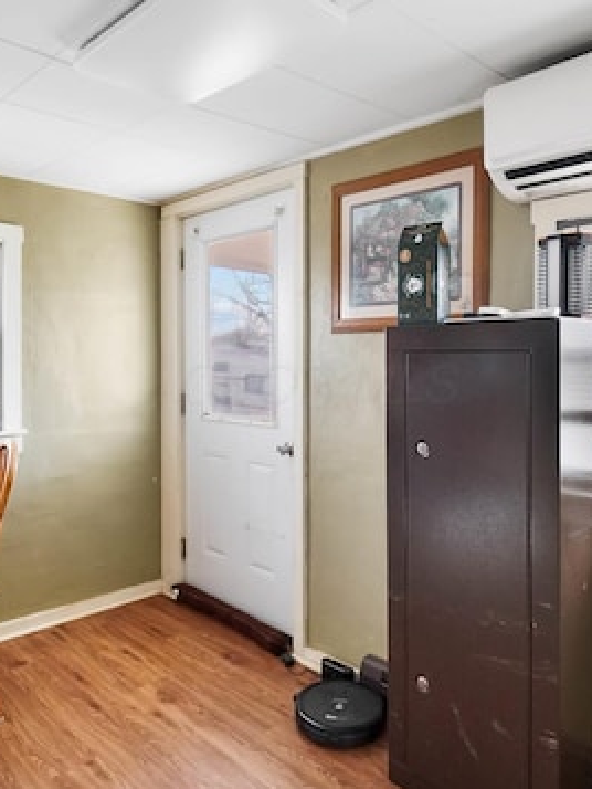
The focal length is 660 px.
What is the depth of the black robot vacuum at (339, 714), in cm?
244.9
